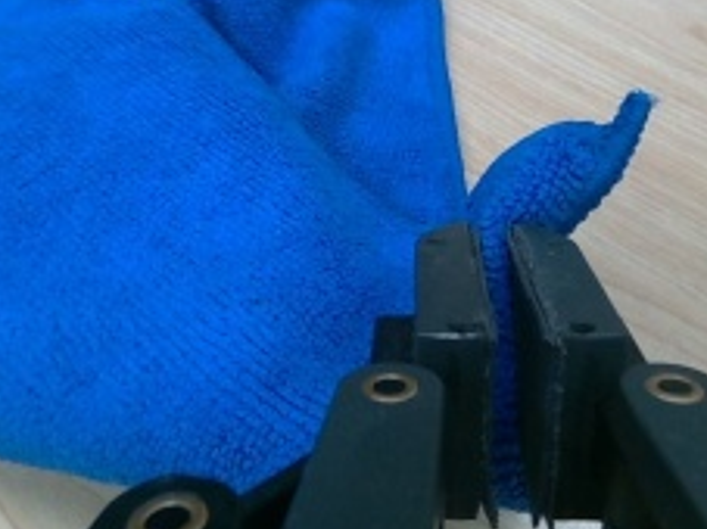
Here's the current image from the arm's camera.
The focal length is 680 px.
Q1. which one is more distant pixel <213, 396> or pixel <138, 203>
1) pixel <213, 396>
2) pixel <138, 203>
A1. 2

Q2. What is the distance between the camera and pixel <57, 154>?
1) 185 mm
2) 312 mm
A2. 1

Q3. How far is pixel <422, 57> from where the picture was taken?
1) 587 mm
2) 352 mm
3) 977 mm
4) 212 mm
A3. 4

